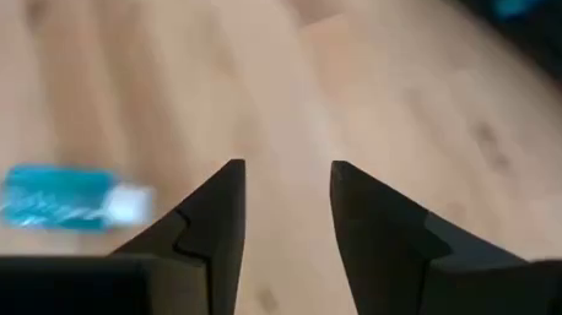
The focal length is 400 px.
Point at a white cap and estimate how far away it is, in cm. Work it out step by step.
Pixel: (129, 204)
Edge pixels: (128, 184), (128, 224)
Size in pixels = 224 - 184 = 40 px
True size ≈ 2.3 cm
Distance = focal length · true size / size in pixels = 400 · 2.3 / 40 = 23.0 cm
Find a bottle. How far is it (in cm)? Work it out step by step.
Pixel: (55, 197)
Edge pixels: (72, 229), (77, 169)
Size in pixels = √((77 - 72)² + (229 - 169)²) = 60 px
True size ≈ 3.5 cm
Distance = focal length · true size / size in pixels = 400 · 3.5 / 60 = 23.3 cm
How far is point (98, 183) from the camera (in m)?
0.23
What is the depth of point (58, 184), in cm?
23.6
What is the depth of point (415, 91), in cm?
24.5
